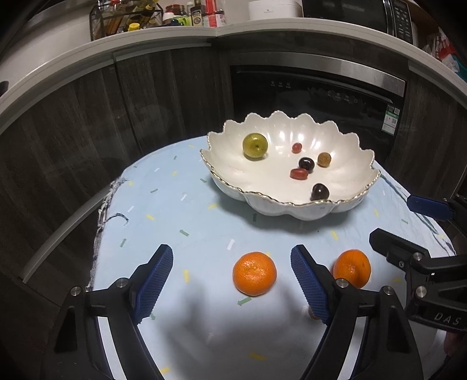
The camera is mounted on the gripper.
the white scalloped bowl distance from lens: 18.7 centimetres
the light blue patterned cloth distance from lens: 27.4 centimetres
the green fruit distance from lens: 31.3 centimetres
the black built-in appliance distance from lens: 43.1 centimetres
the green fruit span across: 4.8 centimetres
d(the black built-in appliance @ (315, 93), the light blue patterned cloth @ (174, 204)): 50.2 centimetres
